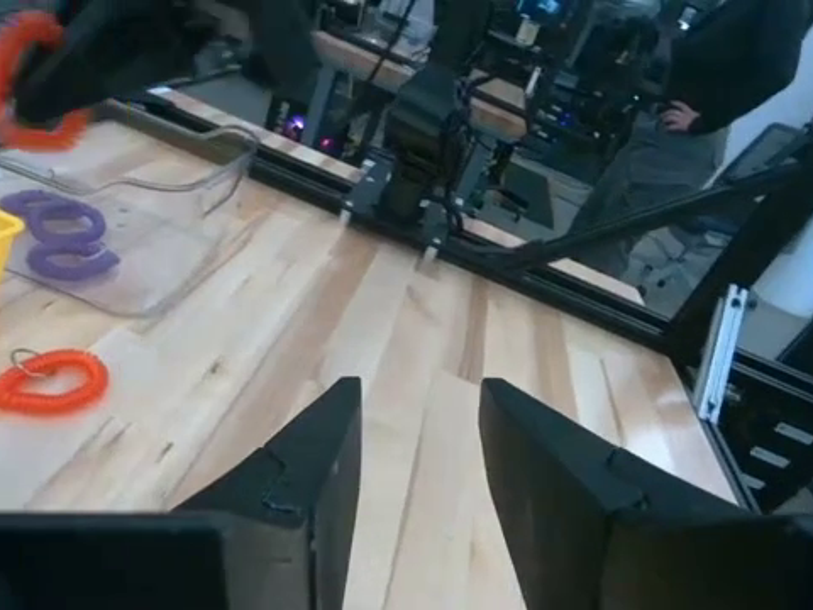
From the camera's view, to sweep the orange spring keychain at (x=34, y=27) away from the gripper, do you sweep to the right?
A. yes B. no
B
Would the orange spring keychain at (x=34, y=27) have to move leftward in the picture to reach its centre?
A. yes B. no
B
